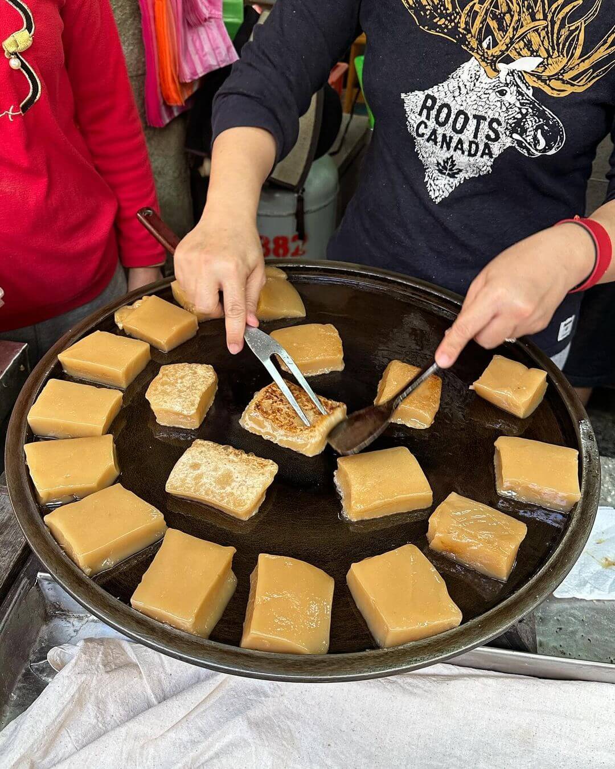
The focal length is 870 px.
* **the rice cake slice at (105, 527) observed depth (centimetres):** 80
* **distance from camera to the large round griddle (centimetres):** 89
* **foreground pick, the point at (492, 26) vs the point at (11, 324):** point at (492, 26)
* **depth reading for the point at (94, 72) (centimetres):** 110
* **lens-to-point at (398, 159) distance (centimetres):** 107
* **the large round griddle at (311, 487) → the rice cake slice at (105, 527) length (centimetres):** 21
